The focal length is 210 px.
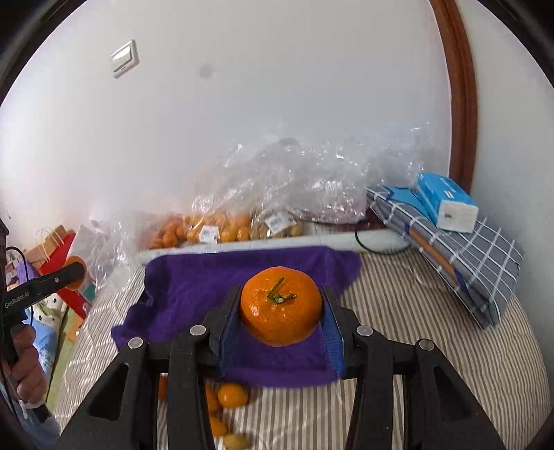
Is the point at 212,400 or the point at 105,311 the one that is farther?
the point at 105,311

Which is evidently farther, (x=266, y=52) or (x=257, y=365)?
(x=266, y=52)

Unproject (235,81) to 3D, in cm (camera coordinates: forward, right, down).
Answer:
(35.9, -9.6, -32.5)

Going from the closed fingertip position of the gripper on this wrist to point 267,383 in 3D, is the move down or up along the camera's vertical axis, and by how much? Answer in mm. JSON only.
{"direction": "down", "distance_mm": 130}

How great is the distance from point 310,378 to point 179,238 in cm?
43.5

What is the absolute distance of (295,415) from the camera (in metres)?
0.17

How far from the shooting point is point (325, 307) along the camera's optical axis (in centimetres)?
10.0

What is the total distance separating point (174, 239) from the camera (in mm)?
476

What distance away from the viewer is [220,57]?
32.2 centimetres

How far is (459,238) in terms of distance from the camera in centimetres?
27.6

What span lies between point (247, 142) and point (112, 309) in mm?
487

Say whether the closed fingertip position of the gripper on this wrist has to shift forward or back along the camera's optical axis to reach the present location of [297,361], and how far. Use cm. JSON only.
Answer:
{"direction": "forward", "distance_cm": 9.2}

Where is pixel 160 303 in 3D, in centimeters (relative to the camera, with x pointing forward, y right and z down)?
(32.9, -21.9, 12.3)

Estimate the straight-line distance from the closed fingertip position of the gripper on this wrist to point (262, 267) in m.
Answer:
0.23

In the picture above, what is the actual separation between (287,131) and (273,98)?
0.08 metres

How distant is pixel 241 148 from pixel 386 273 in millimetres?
388

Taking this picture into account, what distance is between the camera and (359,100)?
0.37 m

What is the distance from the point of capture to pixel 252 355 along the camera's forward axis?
0.792ft

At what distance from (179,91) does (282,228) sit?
393mm

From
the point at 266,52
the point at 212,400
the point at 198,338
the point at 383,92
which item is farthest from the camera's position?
the point at 383,92

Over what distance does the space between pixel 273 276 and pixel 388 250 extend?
0.31 meters

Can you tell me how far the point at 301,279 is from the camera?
0.11m

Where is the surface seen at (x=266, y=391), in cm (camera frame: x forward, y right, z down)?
(20.4, -1.7, 18.5)

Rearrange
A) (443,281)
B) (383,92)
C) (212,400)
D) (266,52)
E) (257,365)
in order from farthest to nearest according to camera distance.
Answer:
(383,92), (266,52), (443,281), (257,365), (212,400)

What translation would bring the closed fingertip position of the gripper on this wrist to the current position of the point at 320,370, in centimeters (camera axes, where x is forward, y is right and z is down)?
(5.8, 3.9, 10.4)

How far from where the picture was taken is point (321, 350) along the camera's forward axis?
0.22 meters

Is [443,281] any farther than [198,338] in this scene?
Yes
